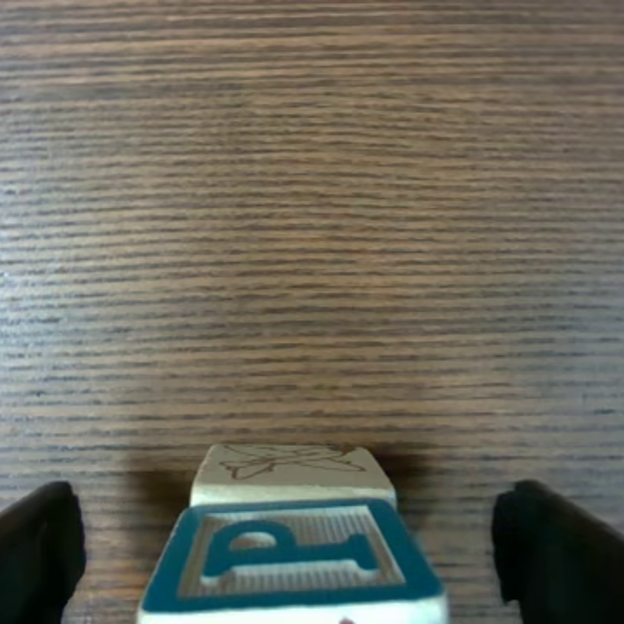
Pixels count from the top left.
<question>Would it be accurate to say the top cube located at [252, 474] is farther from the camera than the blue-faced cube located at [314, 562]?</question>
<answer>yes</answer>
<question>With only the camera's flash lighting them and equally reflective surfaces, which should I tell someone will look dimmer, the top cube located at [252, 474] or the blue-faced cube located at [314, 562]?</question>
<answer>the top cube</answer>
